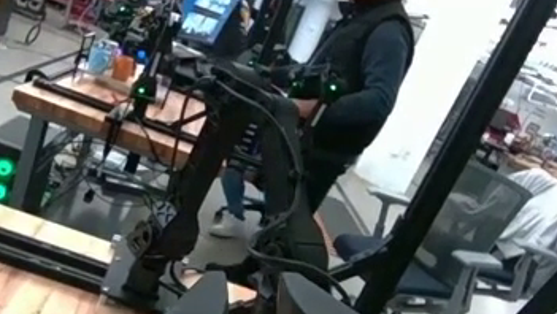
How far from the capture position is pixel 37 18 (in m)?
5.25

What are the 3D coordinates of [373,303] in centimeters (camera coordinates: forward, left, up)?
(84.7, -15.4, -24.1)

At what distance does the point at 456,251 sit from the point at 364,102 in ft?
4.21

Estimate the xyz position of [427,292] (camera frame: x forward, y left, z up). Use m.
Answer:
(2.570, -0.722, -0.669)

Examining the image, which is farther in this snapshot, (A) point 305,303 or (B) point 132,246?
(B) point 132,246

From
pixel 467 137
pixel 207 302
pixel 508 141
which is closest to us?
pixel 207 302

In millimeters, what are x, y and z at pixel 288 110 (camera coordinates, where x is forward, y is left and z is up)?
(723, -10, 62)

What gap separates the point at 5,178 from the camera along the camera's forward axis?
2.14m

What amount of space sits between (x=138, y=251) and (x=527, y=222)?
2.83m

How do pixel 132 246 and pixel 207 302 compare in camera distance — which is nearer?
pixel 207 302

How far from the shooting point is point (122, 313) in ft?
2.56

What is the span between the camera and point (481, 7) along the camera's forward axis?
14.471ft

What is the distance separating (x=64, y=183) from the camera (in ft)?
8.47

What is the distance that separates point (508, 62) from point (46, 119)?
1.48 meters

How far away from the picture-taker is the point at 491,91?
30.20 inches

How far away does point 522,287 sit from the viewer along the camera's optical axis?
3.12m

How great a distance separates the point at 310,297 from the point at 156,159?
69.17 inches

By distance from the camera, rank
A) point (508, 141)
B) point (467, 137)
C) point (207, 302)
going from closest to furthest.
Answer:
point (207, 302) → point (467, 137) → point (508, 141)

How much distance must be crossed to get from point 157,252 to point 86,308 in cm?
14.1

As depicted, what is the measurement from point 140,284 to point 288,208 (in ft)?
0.98

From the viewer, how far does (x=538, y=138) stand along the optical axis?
5015mm

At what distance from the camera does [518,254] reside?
3.06 metres
